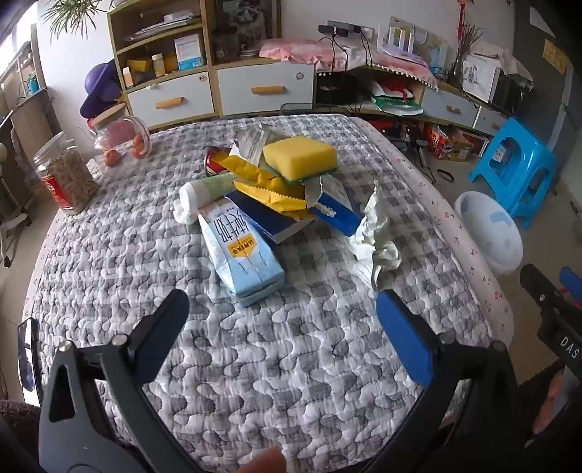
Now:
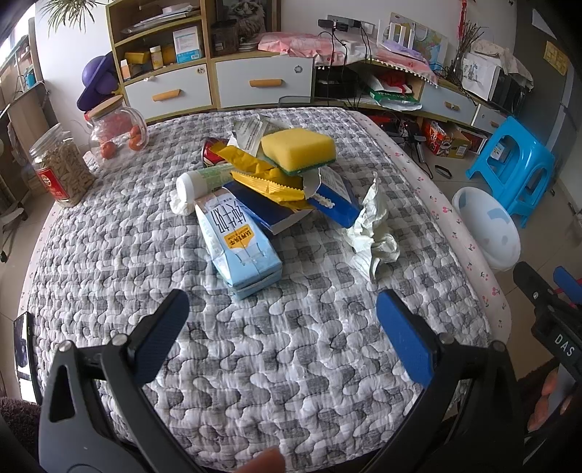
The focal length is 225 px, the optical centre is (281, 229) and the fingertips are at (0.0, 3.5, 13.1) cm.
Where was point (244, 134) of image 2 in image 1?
[246, 142]
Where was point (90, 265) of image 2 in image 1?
[94, 272]
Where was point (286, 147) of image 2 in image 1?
[287, 157]
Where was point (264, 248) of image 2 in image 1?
[266, 257]
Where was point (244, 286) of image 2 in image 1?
[247, 294]
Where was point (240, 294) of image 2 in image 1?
[243, 302]
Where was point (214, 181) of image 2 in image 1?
[217, 190]
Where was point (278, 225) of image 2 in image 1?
[280, 234]
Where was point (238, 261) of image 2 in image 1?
[241, 270]
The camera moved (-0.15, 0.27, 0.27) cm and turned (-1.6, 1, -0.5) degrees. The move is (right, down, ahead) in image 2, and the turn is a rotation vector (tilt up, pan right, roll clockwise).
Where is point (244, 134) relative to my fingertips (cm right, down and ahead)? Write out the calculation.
Same point in image 1: (246, 142)
Lens distortion: small
Corrected for the turn = (246, 142) rotated by (1.6, -1, 0.5) degrees = (242, 134)
Shift in x = 242 - 244 = -2 px, too small to triangulate
Depth ≈ 28.4 cm
Right of the camera ≈ -5.1 cm
Down from the camera ≈ -13.0 cm
Offset = (right, down, depth) - fingertips = (-5.1, -13.0, 28.4) - (0.0, 3.5, 13.1) = (-5.1, -16.5, 15.3) cm
Would the fingertips close on that exact spot? no
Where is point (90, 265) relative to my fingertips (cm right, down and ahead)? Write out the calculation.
Same point in image 1: (94, 272)
Lens distortion: too large to triangulate
Depth ≈ 21.5 cm
Right of the camera ≈ -25.6 cm
Down from the camera ≈ 4.8 cm
Offset = (right, down, depth) - fingertips = (-25.6, 4.8, 21.5) - (0.0, 3.5, 13.1) = (-25.6, 1.3, 8.4) cm
Would the fingertips close on that exact spot? no
